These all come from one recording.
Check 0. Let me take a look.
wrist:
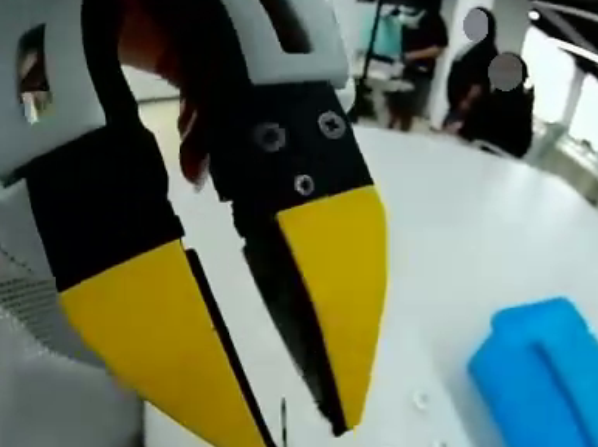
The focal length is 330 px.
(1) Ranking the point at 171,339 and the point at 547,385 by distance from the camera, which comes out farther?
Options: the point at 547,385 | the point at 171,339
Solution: the point at 547,385
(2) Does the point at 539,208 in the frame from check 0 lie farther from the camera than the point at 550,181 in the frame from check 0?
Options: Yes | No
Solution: No
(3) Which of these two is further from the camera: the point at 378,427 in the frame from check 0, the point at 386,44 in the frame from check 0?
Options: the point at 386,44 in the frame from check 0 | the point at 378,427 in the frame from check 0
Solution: the point at 386,44 in the frame from check 0
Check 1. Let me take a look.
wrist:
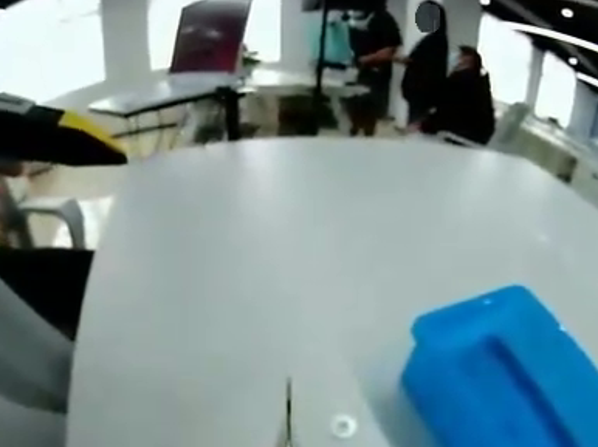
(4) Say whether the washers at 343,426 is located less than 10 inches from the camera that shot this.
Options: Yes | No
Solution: Yes
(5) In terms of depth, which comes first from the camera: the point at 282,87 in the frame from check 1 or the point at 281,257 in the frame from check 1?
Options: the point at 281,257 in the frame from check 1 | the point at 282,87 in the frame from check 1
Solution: the point at 281,257 in the frame from check 1
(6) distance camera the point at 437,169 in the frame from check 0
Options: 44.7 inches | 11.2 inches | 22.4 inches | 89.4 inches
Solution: 22.4 inches
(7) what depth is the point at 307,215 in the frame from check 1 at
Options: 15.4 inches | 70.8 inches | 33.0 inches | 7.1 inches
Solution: 15.4 inches
